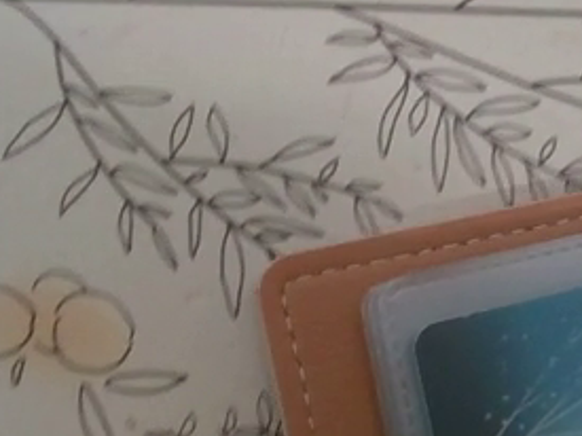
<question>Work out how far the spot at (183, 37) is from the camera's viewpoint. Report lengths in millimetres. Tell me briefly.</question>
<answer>Seen from the camera, the spot at (183, 37) lies at a depth of 101mm.</answer>
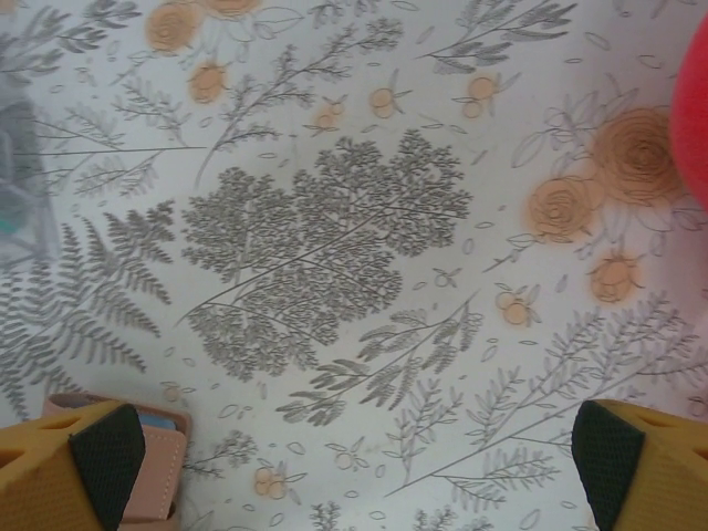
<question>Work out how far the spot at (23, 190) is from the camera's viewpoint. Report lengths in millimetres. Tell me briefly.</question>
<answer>Seen from the camera, the spot at (23, 190) lies at a depth of 236mm.</answer>
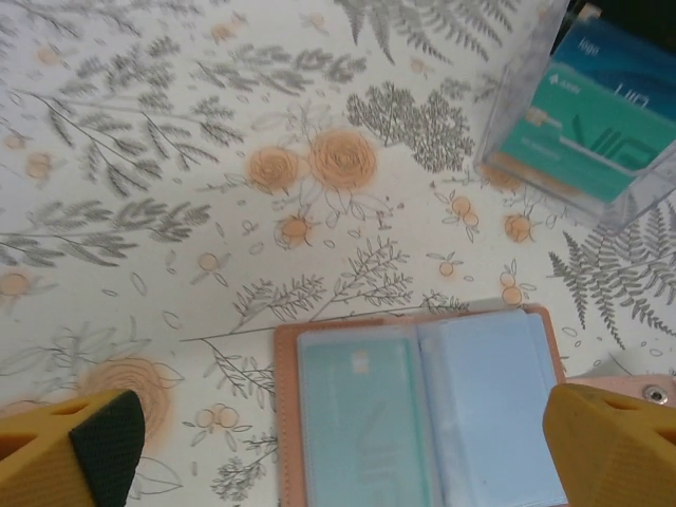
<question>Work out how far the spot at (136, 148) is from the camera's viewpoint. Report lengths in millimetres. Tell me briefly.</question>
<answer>Seen from the camera, the spot at (136, 148) lies at a depth of 226mm.</answer>
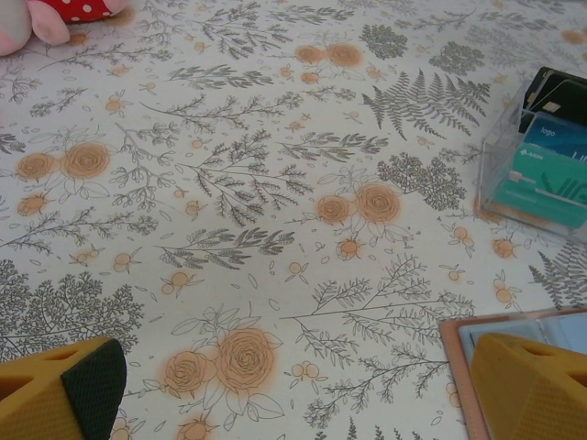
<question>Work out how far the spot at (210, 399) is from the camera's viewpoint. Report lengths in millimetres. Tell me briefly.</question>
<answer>Seen from the camera, the spot at (210, 399) lies at a depth of 242mm.</answer>
